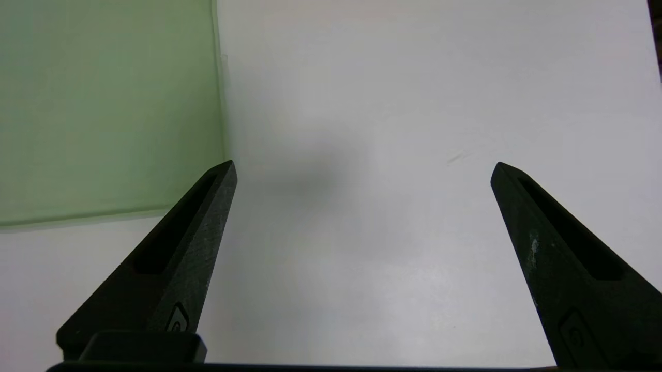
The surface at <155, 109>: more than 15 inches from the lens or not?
nope
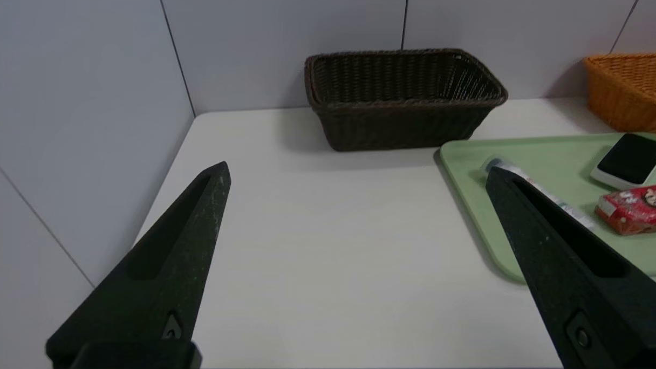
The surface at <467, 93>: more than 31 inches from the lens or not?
nope
